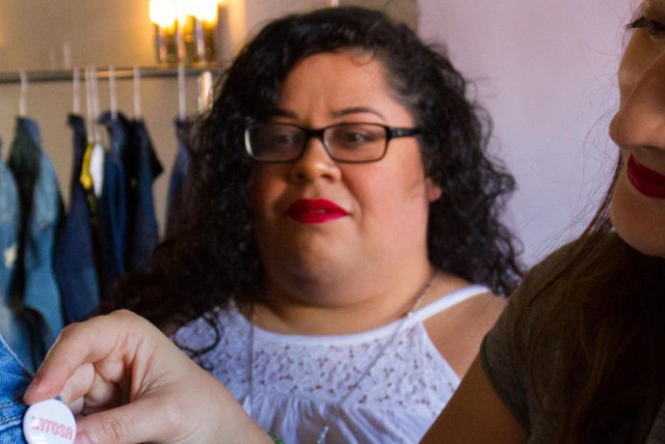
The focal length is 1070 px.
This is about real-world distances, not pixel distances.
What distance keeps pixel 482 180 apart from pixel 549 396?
1.02 m

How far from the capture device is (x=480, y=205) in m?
2.01

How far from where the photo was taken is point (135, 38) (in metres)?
3.84

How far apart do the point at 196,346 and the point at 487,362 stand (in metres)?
0.75

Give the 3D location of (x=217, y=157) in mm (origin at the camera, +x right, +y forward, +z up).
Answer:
(-200, 1880, 110)

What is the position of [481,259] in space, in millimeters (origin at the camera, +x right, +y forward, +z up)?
(277, 2005, -70)

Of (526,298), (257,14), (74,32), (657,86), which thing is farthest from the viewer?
(74,32)

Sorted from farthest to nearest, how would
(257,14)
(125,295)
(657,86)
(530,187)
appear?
(257,14) → (530,187) → (125,295) → (657,86)

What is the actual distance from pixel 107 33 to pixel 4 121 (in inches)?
22.5

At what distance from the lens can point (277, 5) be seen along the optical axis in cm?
314

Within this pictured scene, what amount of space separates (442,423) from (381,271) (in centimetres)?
66

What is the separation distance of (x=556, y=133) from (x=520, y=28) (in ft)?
0.82

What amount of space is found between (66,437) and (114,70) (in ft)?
7.72

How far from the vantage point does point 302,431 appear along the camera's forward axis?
163cm

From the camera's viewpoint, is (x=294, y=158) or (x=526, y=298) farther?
(x=294, y=158)

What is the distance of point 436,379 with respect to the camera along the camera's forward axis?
1.70 meters

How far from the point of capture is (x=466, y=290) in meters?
1.87

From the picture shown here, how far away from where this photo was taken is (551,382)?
3.44ft

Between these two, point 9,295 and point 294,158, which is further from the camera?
point 9,295

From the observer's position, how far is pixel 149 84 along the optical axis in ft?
12.5

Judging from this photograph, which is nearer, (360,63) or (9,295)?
(360,63)

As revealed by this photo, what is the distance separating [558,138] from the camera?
2477mm

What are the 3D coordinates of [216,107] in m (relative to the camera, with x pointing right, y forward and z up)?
(-0.20, 1.89, 0.20)
